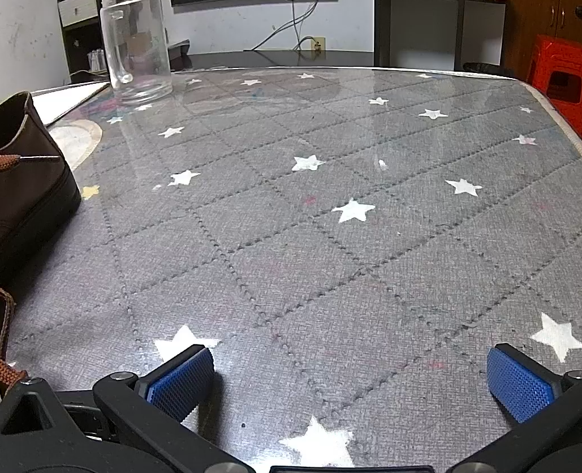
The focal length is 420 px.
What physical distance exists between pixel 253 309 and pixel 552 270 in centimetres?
14.2

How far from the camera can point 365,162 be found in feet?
0.906

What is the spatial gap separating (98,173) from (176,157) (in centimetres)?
6.5

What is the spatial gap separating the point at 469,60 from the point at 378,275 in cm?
207.6

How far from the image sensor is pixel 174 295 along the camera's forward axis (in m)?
0.188

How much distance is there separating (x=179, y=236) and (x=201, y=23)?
8.044ft

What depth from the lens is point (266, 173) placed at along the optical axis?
0.897 ft

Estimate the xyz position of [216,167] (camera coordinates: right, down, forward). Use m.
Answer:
(-0.052, -0.047, 0.288)

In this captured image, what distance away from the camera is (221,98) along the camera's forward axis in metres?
0.421

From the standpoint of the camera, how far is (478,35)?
1776mm

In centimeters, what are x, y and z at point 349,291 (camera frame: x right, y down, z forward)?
(2.5, 2.3, 18.0)

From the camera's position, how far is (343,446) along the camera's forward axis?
122mm

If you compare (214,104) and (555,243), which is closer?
(555,243)

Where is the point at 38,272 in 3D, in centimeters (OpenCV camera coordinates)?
(-14.6, 1.9, 21.1)

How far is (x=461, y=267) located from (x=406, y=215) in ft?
0.159

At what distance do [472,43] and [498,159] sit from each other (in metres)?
1.929

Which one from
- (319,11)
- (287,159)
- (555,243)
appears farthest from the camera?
(319,11)

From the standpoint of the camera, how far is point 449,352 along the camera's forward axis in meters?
0.147

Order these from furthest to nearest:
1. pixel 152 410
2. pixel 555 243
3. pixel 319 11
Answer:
pixel 319 11
pixel 555 243
pixel 152 410

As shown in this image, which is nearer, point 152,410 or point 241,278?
point 152,410

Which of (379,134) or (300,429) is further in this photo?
(379,134)

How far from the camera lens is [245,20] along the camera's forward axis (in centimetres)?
218.8

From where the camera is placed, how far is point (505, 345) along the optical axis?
4.59 inches
